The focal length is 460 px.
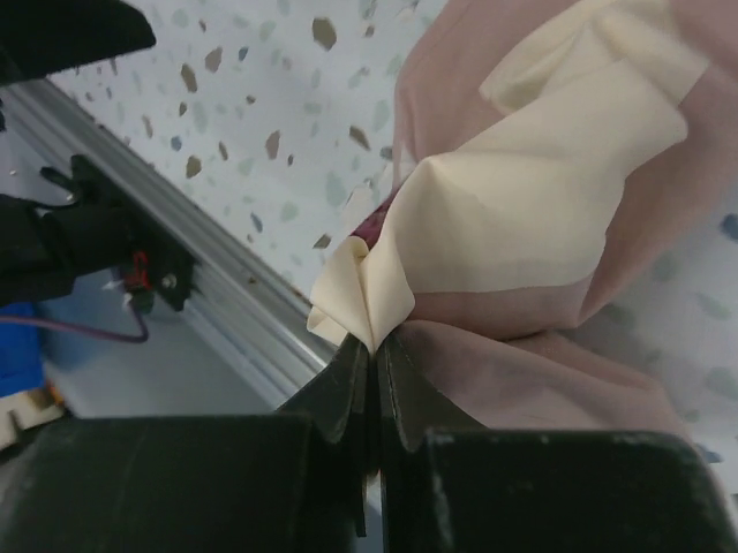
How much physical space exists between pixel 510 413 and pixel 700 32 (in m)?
0.148

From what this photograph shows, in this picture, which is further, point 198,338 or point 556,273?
point 198,338

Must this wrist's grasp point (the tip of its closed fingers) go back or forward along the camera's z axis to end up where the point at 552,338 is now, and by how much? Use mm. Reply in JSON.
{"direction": "forward", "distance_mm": 48}

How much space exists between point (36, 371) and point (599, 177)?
0.984 metres

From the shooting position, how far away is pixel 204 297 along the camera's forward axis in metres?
0.417

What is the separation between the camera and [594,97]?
5.44 inches

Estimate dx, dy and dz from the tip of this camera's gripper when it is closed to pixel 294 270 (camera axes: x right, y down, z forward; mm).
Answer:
(-59, -28, 181)

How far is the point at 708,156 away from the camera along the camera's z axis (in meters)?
0.162

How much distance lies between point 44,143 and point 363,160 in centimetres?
46.0

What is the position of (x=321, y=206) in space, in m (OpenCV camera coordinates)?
(-0.037, -0.049, 0.293)

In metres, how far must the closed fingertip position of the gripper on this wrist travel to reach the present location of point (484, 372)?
0.043

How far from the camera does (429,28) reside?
21.1 cm

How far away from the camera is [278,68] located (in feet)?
0.903

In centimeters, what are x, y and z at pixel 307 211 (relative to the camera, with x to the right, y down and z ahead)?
(-4.7, -4.8, 30.2)

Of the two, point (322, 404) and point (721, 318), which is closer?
point (322, 404)

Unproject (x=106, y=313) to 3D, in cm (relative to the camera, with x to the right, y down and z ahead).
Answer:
(-35.1, 3.9, 58.1)

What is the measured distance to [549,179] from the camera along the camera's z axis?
136 millimetres

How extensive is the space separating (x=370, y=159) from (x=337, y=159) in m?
0.025

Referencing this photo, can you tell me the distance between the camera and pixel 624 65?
13.8cm

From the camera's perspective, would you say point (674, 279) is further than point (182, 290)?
No

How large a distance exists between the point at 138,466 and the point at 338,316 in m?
0.095

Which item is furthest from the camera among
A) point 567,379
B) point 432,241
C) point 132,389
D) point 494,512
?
point 132,389

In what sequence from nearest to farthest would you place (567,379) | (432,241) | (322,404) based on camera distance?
(322,404)
(432,241)
(567,379)

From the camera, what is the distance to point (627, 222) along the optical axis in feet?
0.585

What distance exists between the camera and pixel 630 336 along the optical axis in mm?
205

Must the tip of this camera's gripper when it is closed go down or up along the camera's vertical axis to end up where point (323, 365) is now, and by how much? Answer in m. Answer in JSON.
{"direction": "down", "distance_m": 0.045}

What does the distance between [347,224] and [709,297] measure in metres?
0.189
